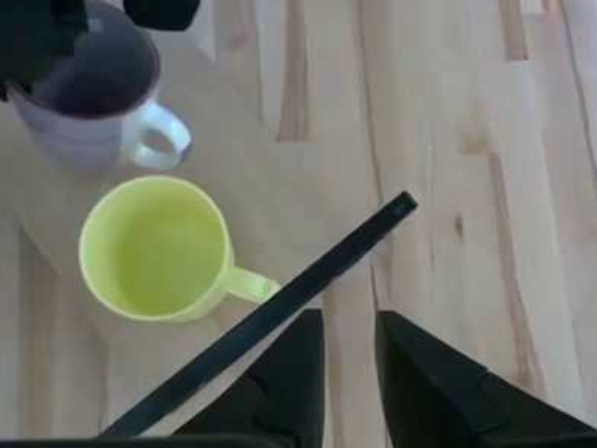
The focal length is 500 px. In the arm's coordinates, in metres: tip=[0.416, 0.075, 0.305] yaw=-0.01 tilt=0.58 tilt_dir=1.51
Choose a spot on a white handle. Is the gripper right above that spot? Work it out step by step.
White handle: at (158, 133)
Going straight down, the gripper lands at: (314, 351)
Error right in the image ~ -0.108 m
Error up in the image ~ 0.138 m
Image right, in the arm's axes = (cos(yaw), sin(yaw)) = (cos(-0.01), sin(-0.01)) = (1.000, -0.010)
Image up, in the arm's axes = (-sin(yaw), cos(yaw)) = (0.010, 1.000)
Move = error right * image right + error up * image up = -0.108 * (1.000, -0.010) + 0.138 * (0.010, 1.000) = (-0.107, 0.139) m
Target = tip + move = (0.416, 0.075) + (-0.107, 0.139) = (0.309, 0.214) m
Length of the move = sqrt((-0.107)**2 + 0.139**2) = 0.175 m
Lined up (within 0.02 m)? 0.175 >= 0.02, so no
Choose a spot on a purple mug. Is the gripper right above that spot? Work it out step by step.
Purple mug: at (91, 97)
Going straight down, the gripper lands at: (314, 351)
Error right in the image ~ -0.165 m
Error up in the image ~ 0.174 m
Image right, in the arm's axes = (cos(yaw), sin(yaw)) = (cos(-0.01), sin(-0.01)) = (1.000, -0.010)
Image up, in the arm's axes = (-sin(yaw), cos(yaw)) = (0.010, 1.000)
Move = error right * image right + error up * image up = -0.165 * (1.000, -0.010) + 0.174 * (0.010, 1.000) = (-0.163, 0.176) m
Target = tip + move = (0.416, 0.075) + (-0.163, 0.176) = (0.253, 0.251) m
Length of the move = sqrt((-0.163)**2 + 0.176**2) = 0.240 m
Lined up (within 0.02 m)? 0.240 >= 0.02, so no
